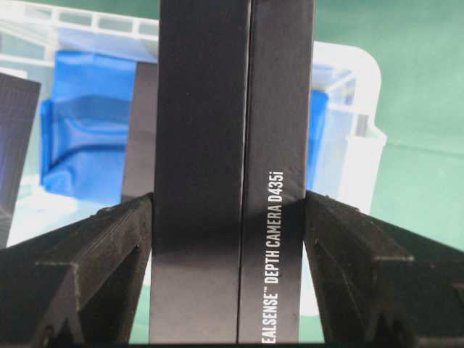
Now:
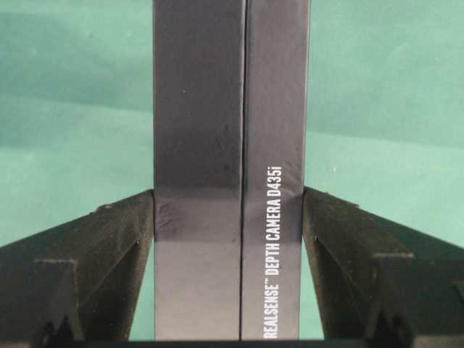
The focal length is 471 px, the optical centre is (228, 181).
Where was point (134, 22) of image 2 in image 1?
hidden
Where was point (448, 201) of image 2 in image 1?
out of view
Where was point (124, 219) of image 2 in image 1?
on the gripper
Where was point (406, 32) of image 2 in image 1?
hidden
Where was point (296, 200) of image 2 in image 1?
moved
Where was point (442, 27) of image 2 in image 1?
hidden
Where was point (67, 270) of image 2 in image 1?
on the gripper
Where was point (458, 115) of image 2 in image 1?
hidden
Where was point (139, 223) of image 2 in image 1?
on the gripper
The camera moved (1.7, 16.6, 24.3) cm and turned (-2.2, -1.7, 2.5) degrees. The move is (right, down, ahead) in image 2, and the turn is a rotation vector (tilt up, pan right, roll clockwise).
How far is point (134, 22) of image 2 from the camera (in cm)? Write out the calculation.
Same point in image 1: hidden, so can't triangulate
Estimated depth ≈ 28.5 cm
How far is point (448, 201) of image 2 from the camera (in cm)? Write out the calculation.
Same point in image 1: out of view, so can't triangulate
Estimated depth ≈ 28.3 cm
